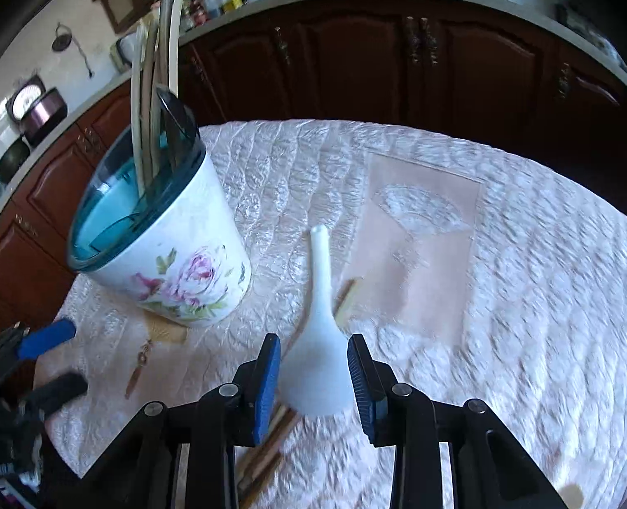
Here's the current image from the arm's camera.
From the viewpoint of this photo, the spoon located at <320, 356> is 16 centimeters away.
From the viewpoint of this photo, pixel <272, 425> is 13 centimeters away.
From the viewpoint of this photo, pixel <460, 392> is 12 centimeters away.
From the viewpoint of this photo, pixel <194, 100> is 91 centimeters away.
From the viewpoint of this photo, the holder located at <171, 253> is 12 centimeters away.
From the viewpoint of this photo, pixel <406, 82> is 59 centimeters away.
